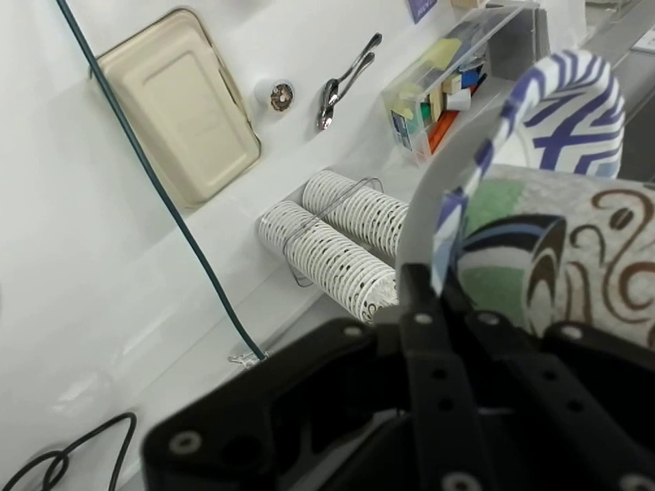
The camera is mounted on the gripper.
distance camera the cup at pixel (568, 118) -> 211 millimetres.
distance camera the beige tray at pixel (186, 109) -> 618 millimetres.
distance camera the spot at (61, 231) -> 655 millimetres.
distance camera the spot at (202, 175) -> 668 millimetres.
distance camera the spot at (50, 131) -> 596 millimetres.
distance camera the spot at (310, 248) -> 773 millimetres.
